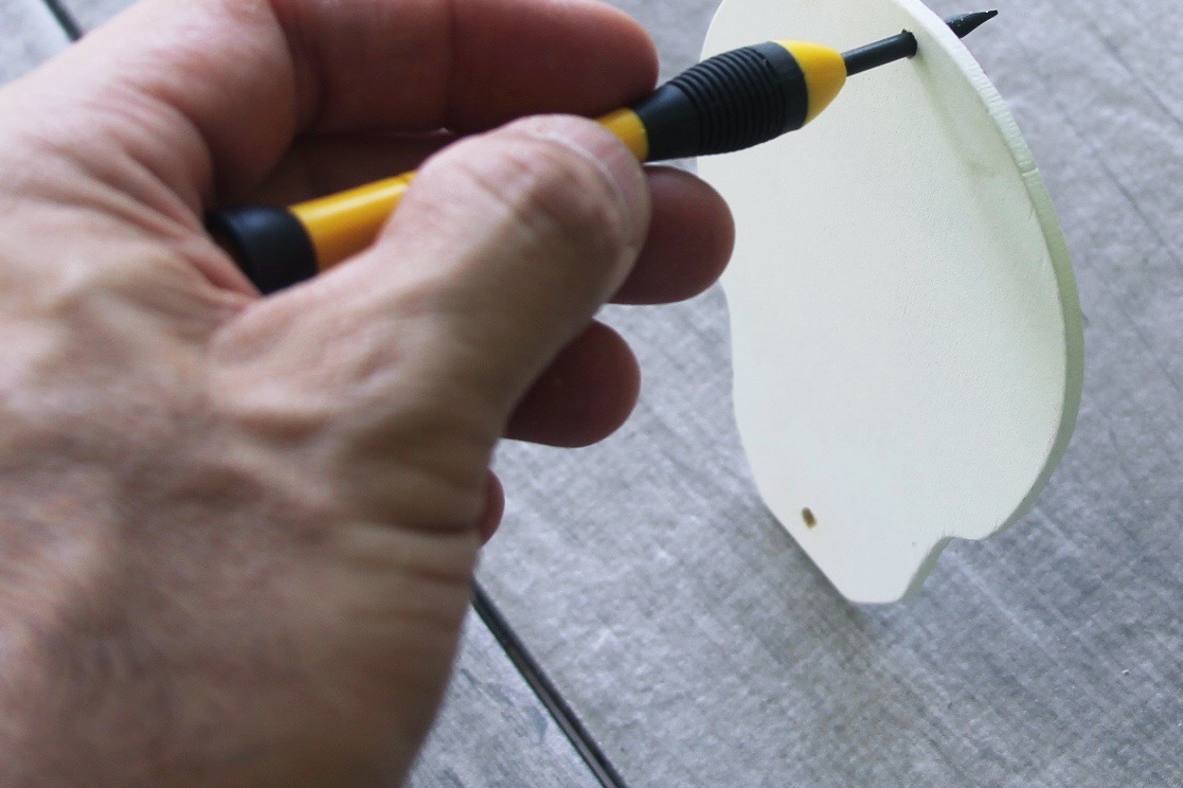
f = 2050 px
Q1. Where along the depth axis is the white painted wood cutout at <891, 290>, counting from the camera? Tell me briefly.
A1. 30.6 cm or so.

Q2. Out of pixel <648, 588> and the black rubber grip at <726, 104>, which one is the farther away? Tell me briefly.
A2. That would be pixel <648, 588>.

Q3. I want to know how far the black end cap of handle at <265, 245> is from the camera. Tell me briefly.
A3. Approximately 27.0 cm.

